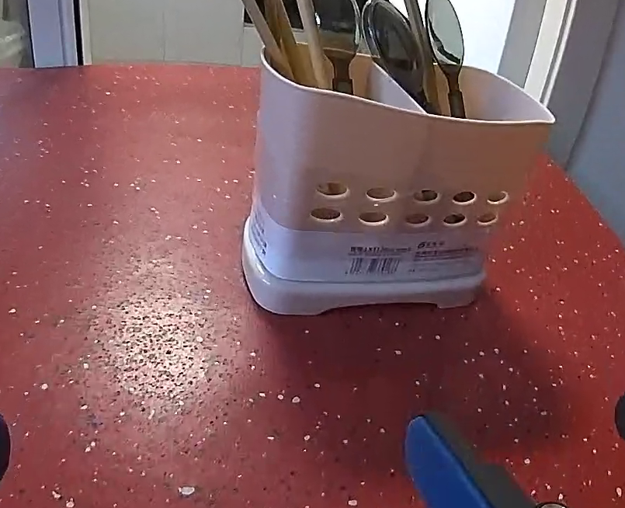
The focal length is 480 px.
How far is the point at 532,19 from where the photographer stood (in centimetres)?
61.8

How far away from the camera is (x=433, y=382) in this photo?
0.26 m

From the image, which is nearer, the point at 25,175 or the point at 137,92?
the point at 25,175

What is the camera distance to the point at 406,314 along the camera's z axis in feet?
0.96

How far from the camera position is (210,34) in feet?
6.19

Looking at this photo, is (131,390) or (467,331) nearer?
(131,390)

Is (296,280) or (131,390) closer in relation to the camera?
(131,390)

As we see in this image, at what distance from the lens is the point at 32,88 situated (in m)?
0.48

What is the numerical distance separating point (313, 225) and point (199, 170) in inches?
6.83

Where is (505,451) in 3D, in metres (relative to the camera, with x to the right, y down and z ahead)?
(0.108, 0.102, 0.228)

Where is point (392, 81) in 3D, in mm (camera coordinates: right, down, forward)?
(45, -89, 238)

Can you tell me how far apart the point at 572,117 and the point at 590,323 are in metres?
0.37

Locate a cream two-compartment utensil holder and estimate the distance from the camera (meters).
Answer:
[397, 203], 0.235 meters

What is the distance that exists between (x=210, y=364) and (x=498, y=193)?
0.18 meters

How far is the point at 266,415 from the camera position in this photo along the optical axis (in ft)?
0.73

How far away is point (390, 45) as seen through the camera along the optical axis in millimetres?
232

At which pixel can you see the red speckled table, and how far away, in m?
(86, 288), 0.260 m

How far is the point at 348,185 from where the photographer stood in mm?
224

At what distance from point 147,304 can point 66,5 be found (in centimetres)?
49.5
